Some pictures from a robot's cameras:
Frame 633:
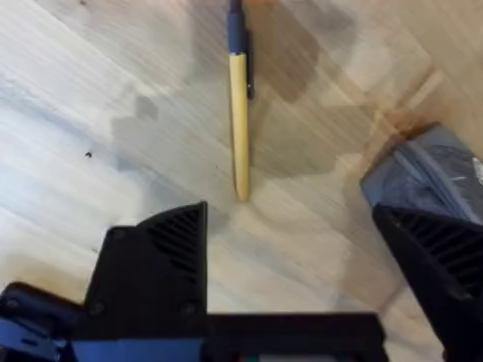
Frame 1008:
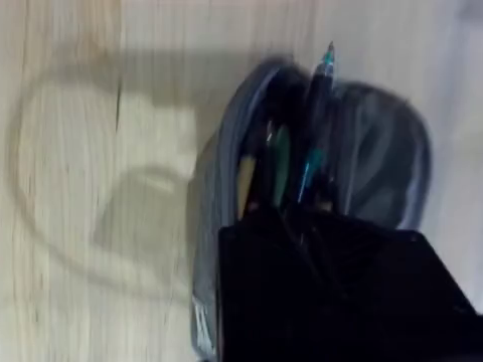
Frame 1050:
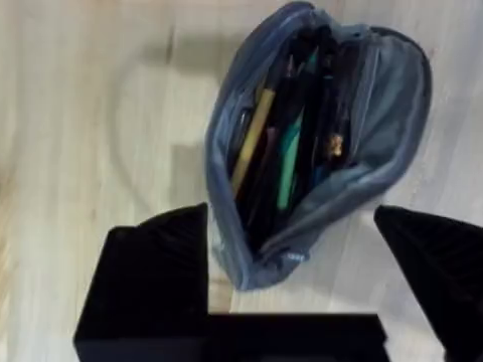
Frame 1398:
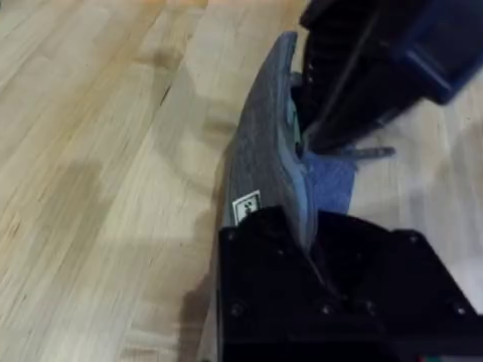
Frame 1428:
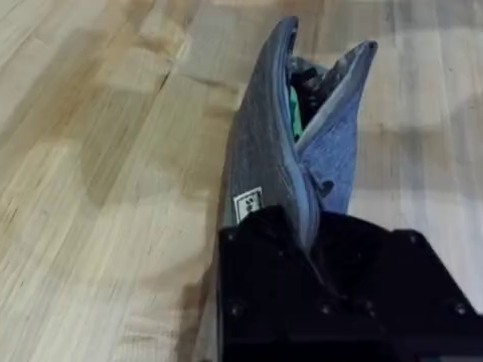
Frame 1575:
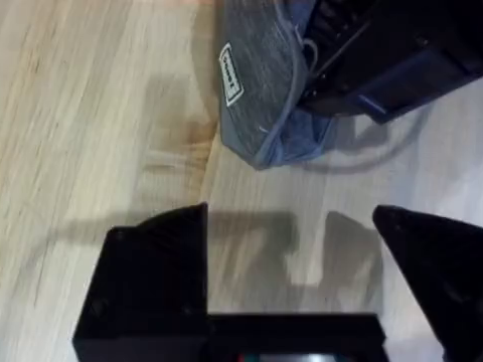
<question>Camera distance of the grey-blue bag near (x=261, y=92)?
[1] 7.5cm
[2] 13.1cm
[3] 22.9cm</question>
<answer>[3] 22.9cm</answer>
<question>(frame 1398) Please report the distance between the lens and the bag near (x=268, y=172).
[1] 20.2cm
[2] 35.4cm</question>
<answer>[1] 20.2cm</answer>
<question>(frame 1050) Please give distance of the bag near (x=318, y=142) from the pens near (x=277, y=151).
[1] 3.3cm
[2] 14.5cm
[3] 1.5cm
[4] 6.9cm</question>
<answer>[1] 3.3cm</answer>
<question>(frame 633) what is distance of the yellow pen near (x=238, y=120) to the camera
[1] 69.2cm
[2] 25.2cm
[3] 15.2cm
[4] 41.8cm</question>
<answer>[2] 25.2cm</answer>
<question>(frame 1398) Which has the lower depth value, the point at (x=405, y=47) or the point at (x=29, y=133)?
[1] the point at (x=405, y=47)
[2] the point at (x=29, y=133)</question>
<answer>[1] the point at (x=405, y=47)</answer>
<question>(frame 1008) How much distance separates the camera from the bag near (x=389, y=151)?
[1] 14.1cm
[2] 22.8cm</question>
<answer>[2] 22.8cm</answer>
